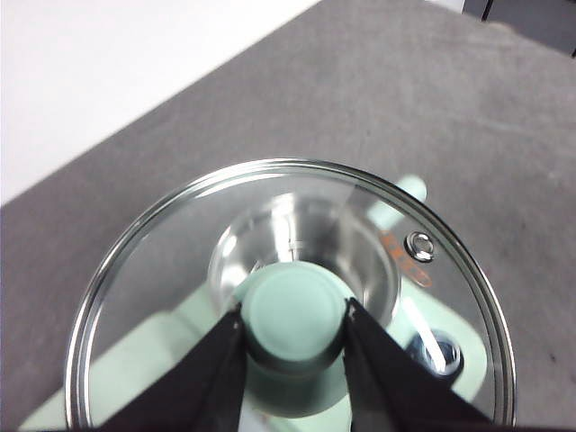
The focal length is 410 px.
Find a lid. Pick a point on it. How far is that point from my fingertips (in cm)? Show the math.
Where the fingertips would meet: at (298, 314), depth ≈ 12.3 cm
Lid: at (399, 272), depth ≈ 17.4 cm
Forward = object depth - fingertip depth = 17.4 - 12.3 = 5.1 cm
Right of the fingertips ≈ 4.3 cm
Down from the fingertips ≈ -0.6 cm
Straight-line distance = √(forward² + right² + down²) = √(5.1² + 4.3² + (-0.6)²) = 6.7 cm
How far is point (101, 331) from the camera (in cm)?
15.2
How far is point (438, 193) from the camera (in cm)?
55.0
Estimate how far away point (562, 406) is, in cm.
40.3
